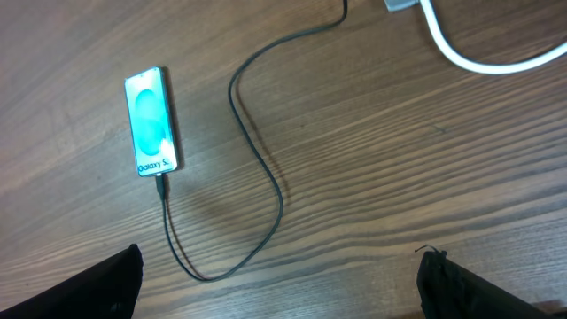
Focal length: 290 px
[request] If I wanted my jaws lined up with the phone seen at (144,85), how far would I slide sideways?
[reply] Roughly 194 mm left.
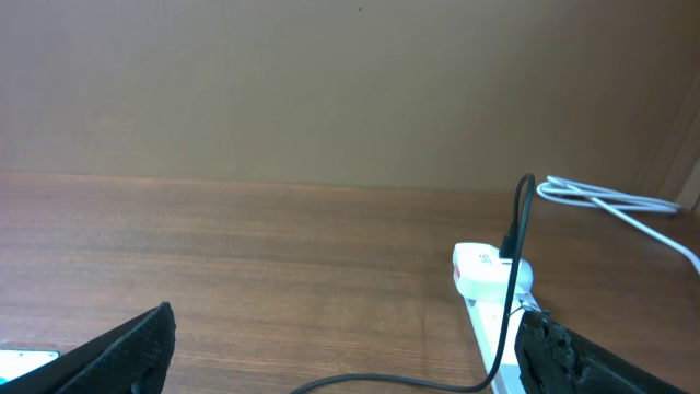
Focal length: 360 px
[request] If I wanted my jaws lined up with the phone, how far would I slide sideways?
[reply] Roughly 273 mm left.
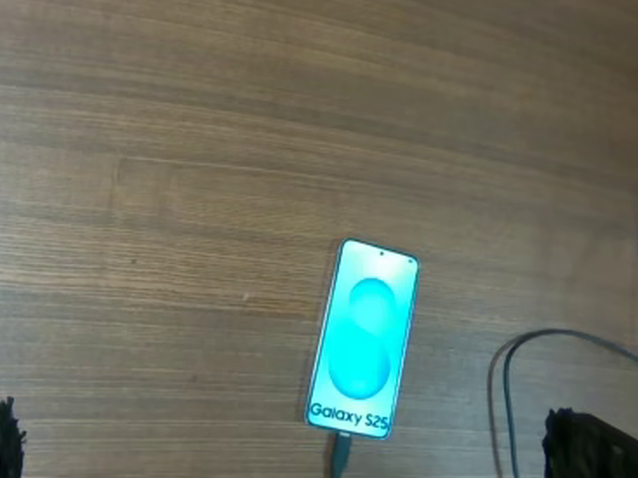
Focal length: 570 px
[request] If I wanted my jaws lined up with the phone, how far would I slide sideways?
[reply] Roughly 61 mm right.
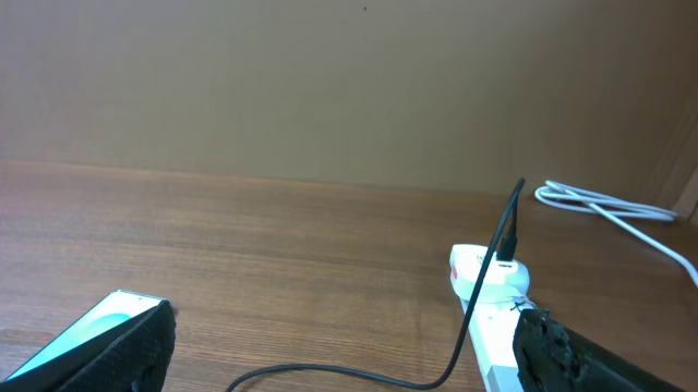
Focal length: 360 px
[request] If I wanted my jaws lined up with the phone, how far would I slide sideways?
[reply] Roughly 213 mm left.
